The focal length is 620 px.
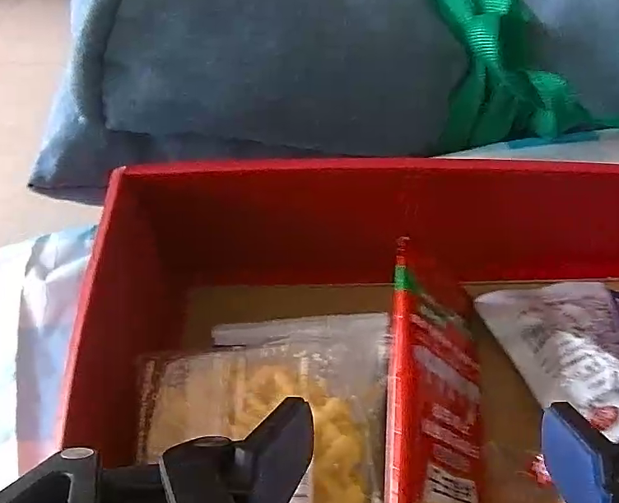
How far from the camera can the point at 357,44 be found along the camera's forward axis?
0.28 metres

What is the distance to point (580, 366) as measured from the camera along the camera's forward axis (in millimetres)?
216

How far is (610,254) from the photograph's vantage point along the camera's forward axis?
0.843 ft

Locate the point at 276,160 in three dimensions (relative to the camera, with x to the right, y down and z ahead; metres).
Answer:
(-0.013, -0.034, 0.228)

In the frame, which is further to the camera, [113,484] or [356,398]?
[356,398]

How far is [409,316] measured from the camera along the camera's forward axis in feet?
0.67

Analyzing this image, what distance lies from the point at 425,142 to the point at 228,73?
4.24 inches

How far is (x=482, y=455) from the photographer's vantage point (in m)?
0.21

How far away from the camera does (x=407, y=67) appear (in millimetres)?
287

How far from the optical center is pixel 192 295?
0.27m

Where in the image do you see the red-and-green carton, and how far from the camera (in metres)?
[438,409], 0.200 metres

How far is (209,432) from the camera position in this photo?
0.19 meters

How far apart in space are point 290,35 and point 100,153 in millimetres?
100

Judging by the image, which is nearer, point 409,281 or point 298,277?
point 409,281

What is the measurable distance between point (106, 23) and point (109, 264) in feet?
0.35

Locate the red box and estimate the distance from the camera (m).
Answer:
(269, 211), 0.243 m

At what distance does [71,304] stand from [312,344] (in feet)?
0.43

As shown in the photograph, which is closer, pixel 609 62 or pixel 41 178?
pixel 41 178

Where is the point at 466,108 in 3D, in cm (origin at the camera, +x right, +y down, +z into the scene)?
(7.9, -7.4, 30.3)
